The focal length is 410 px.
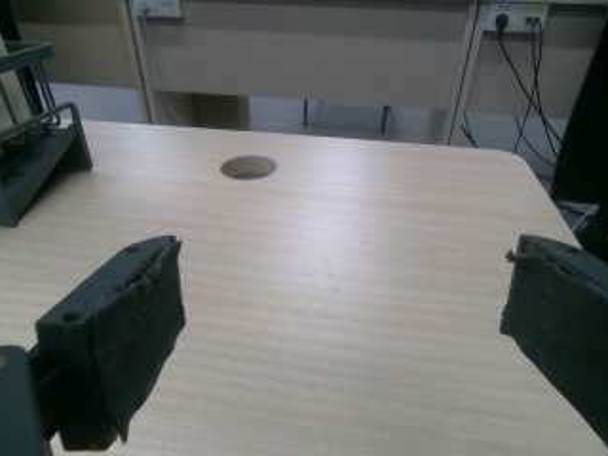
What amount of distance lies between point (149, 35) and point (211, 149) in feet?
4.548

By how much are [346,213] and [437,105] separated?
137.6cm

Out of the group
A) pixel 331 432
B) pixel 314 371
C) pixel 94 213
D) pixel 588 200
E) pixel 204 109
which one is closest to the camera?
pixel 331 432

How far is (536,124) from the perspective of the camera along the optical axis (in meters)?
1.713

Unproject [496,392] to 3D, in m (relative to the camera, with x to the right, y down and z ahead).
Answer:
(0.086, 0.073, 0.183)

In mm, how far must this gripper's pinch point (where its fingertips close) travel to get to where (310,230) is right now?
174

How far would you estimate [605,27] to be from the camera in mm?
1007

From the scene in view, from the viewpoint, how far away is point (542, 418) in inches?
6.78

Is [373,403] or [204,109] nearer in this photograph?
[373,403]

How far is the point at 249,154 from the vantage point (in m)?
0.392

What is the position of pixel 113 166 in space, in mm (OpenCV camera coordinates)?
(-170, -55, 367)

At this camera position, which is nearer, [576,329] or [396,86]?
[576,329]

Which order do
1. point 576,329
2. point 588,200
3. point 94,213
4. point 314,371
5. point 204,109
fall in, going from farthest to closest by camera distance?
1. point 204,109
2. point 588,200
3. point 94,213
4. point 314,371
5. point 576,329

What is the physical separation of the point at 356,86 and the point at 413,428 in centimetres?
148.1

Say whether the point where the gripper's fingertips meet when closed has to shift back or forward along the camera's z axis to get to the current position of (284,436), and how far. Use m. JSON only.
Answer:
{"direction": "forward", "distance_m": 0.053}

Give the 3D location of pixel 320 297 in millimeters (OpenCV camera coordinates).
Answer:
(9, 39, 232)

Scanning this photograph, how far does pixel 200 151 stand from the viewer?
1.308 ft

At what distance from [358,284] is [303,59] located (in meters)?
1.392

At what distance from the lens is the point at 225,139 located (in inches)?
16.67

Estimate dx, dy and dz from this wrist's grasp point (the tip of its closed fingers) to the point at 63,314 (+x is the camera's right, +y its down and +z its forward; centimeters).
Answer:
(-4.6, 0.7, -5.0)

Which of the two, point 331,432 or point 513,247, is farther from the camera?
point 513,247

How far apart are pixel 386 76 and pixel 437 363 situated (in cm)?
143.9

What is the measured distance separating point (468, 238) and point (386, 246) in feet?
0.192

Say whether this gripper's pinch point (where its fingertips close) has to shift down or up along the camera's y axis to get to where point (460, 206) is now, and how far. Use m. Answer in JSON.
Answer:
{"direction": "up", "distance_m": 0.023}

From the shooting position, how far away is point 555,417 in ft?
0.569

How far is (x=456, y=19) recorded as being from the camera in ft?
4.401

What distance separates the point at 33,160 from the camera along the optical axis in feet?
1.013
